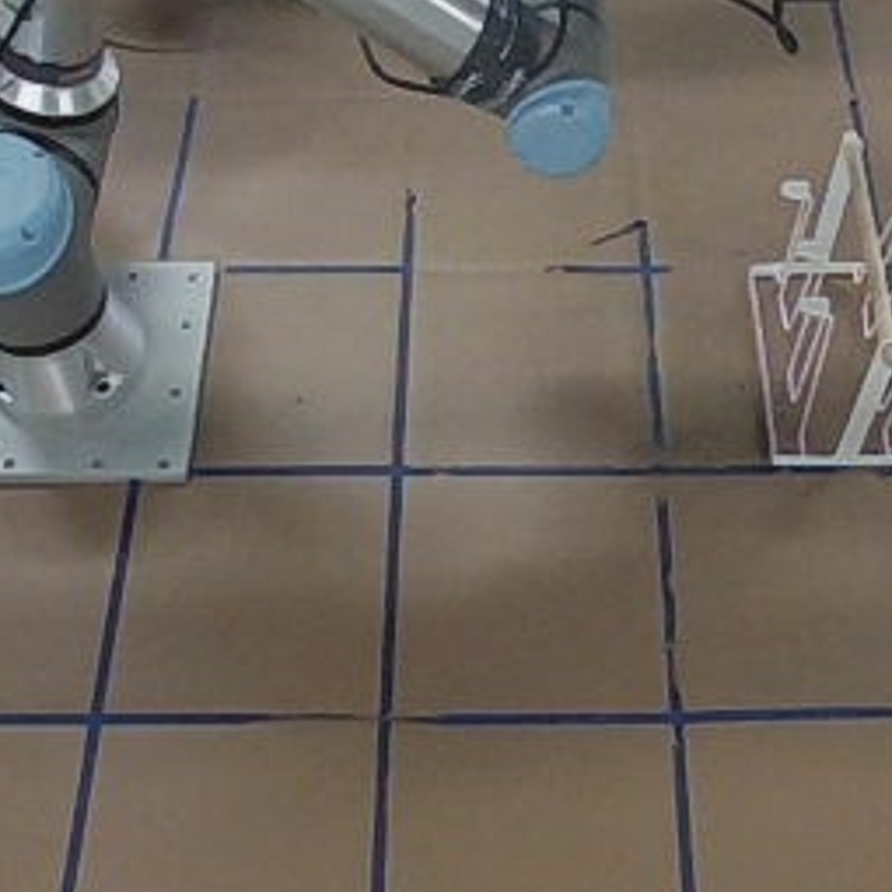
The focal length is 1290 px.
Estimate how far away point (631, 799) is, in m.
1.027
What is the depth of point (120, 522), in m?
1.154
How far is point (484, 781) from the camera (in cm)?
103.4
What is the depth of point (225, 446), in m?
1.196
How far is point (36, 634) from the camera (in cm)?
110.0
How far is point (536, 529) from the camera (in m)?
1.150
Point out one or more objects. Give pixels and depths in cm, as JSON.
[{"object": "white wire cup rack", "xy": [830, 334], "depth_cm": 108.1}]
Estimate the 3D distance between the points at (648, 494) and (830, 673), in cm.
22.6
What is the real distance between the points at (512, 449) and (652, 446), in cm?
12.9
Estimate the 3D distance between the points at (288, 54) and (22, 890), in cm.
94.3
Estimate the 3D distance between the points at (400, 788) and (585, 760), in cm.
15.0
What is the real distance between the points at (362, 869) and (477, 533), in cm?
31.1
